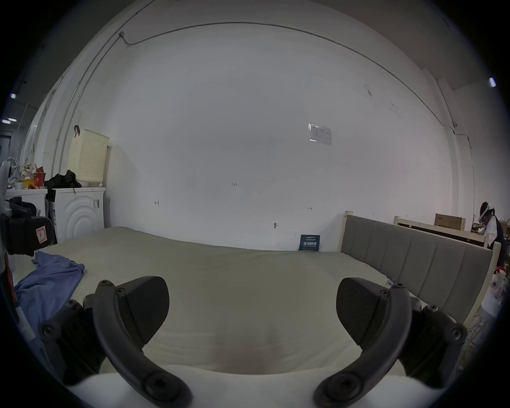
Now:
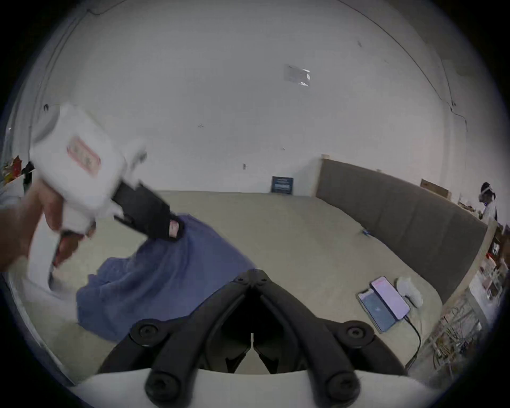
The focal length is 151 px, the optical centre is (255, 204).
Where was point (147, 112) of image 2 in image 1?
[181, 164]
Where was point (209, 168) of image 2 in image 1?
[241, 226]
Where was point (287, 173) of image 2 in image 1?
[314, 231]
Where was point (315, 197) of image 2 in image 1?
[340, 252]
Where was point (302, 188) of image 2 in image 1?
[328, 245]
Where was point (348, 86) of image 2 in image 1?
[364, 140]
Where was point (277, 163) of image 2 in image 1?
[305, 221]
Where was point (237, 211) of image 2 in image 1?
[275, 272]
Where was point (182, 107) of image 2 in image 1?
[217, 165]
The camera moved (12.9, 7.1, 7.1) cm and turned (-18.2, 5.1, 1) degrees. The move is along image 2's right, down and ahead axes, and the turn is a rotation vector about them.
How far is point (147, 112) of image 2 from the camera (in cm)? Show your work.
In image 1: (181, 164)
Lens distortion: too large to triangulate
Depth ≈ 80.1 cm
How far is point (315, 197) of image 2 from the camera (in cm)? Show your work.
In image 1: (340, 252)
Lens distortion: too large to triangulate
Depth ≈ 111.3 cm
